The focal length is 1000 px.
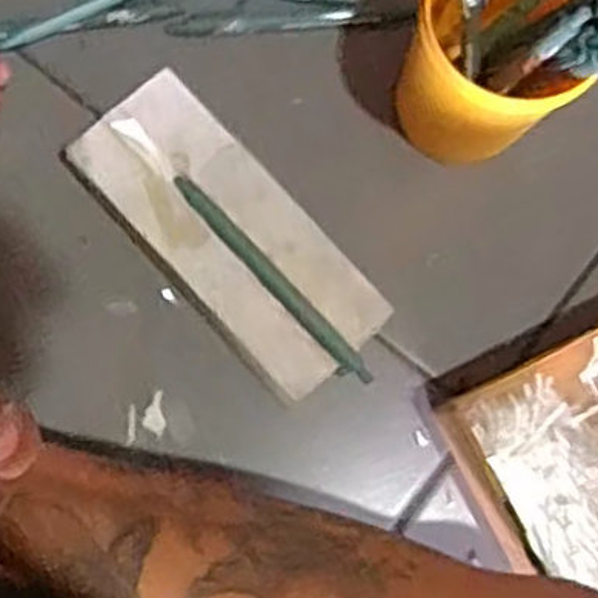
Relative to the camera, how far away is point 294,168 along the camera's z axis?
22.81 inches

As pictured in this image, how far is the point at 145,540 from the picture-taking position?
42.6cm

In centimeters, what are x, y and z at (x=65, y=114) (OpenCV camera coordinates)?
(-13.6, -10.7, 57.4)

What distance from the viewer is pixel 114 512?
1.435 feet

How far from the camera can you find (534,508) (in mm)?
543

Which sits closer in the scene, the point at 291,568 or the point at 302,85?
the point at 291,568

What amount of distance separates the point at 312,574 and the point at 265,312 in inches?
5.60

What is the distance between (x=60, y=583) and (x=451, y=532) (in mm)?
211

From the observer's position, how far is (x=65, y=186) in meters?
0.59

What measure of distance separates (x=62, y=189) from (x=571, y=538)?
13.54 inches

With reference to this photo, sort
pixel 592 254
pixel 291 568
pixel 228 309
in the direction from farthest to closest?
pixel 592 254 > pixel 228 309 > pixel 291 568

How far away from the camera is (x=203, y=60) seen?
0.57 m

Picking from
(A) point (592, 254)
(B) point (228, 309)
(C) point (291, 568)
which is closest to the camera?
(C) point (291, 568)

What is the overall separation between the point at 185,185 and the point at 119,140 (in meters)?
0.04

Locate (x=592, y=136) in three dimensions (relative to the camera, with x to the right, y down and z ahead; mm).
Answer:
(170, -95, 589)

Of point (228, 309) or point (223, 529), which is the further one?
point (228, 309)

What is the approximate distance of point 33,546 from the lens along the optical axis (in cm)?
42.6

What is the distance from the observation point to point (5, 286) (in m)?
0.59

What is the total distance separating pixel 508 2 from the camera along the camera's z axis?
0.49 metres

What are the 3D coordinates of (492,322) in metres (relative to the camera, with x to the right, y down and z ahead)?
(0.107, 0.013, 0.562)

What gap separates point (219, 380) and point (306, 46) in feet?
0.67

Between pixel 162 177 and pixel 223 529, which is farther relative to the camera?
pixel 162 177

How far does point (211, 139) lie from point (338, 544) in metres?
0.22
